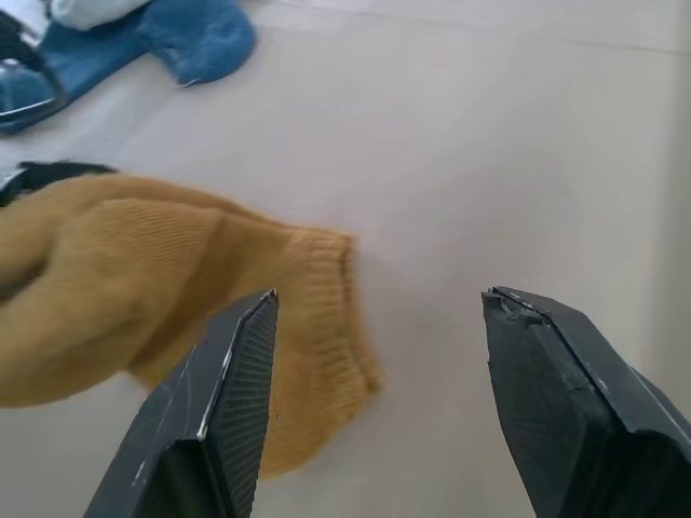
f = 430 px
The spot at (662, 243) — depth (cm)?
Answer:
I'd estimate 17.9 cm.
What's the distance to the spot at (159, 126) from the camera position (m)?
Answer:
Somewhere near 0.270 m.
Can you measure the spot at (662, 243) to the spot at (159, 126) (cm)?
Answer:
About 28.0 cm, straight-line.
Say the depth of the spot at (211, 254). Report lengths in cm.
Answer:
I'd say 13.8 cm.
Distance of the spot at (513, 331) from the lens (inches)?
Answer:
About 3.3 in from the camera.
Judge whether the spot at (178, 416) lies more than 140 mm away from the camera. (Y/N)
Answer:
N
